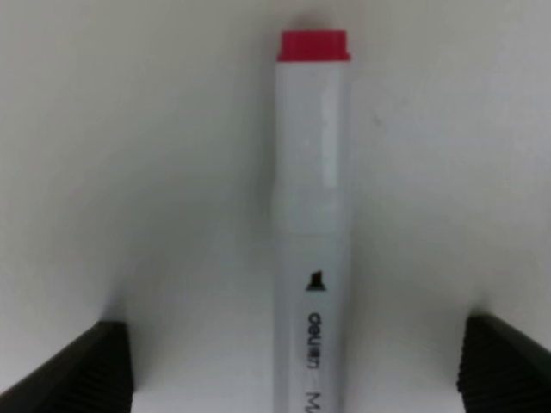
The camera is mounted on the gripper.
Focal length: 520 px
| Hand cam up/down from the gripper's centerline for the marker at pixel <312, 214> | Up. |
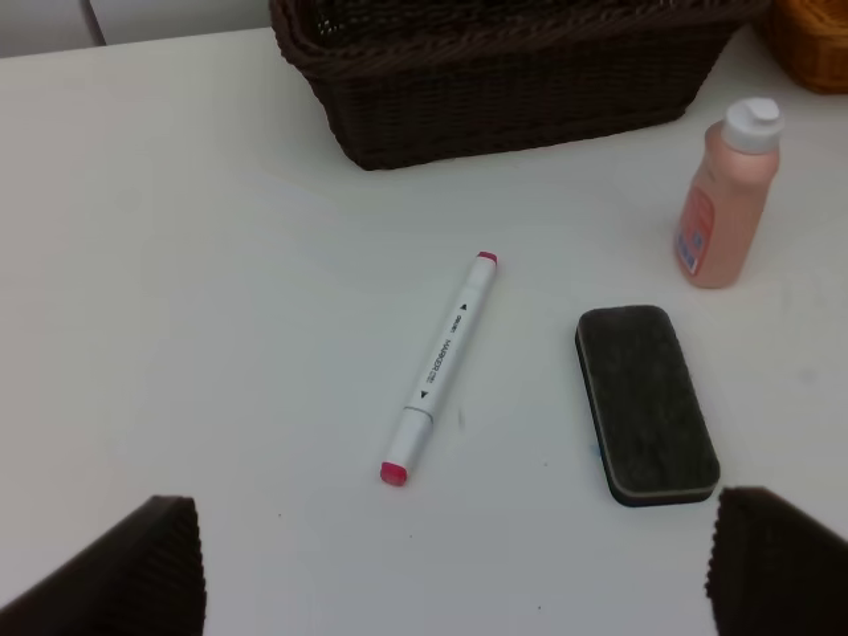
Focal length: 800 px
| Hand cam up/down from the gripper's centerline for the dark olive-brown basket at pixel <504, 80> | Up. |
